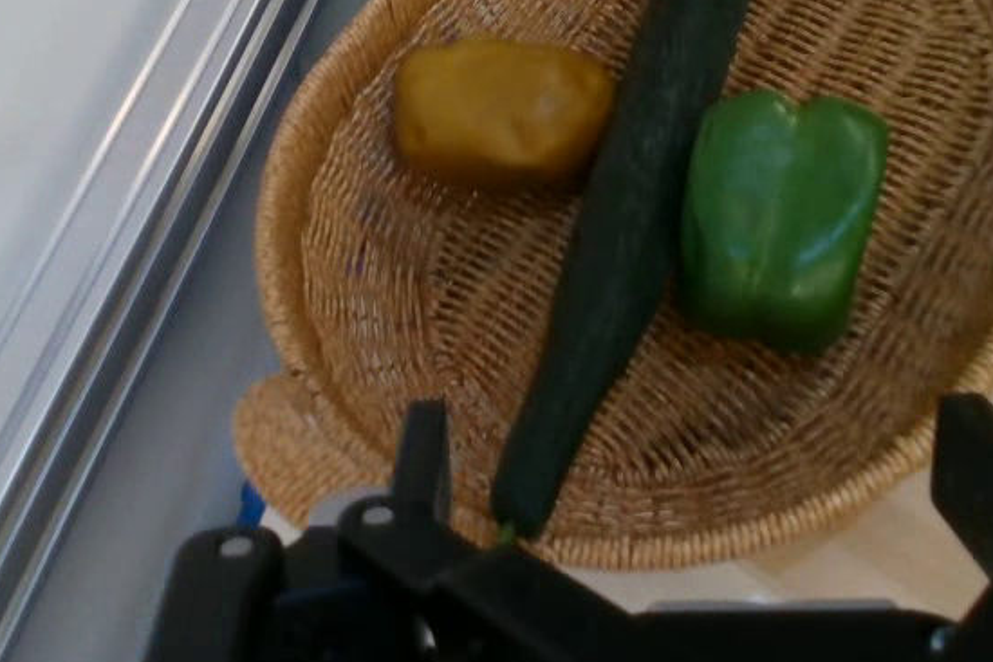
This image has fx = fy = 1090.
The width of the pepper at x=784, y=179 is 6 centimeters.
